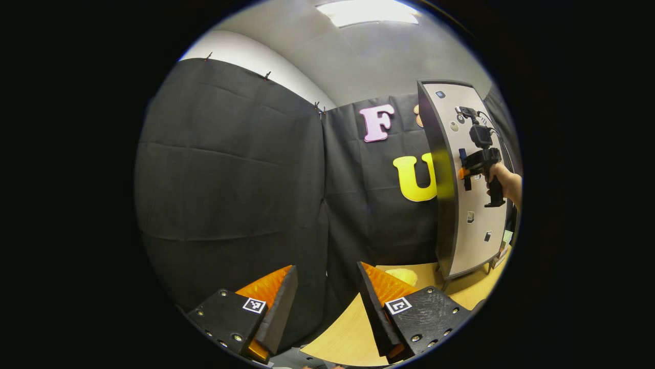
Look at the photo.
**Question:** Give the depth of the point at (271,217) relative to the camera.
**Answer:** about 810 mm

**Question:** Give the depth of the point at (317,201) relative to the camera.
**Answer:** about 1131 mm

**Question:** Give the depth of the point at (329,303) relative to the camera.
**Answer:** about 969 mm

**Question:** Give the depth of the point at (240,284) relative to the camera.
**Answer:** about 568 mm

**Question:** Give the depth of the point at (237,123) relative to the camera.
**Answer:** about 686 mm

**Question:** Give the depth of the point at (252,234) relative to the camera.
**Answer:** about 696 mm

